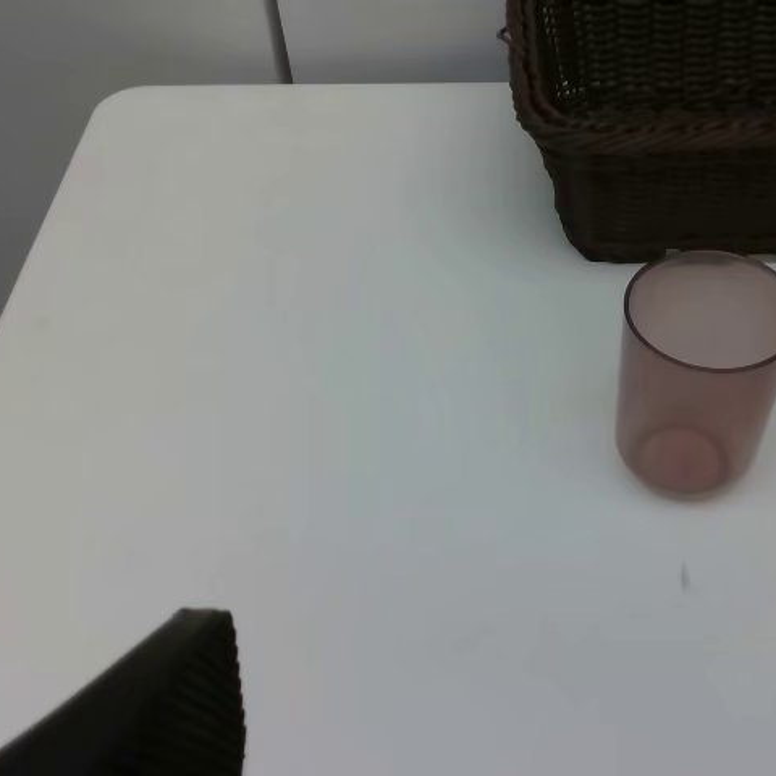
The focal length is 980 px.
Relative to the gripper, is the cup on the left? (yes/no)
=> no
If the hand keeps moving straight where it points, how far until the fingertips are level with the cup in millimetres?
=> 236 millimeters
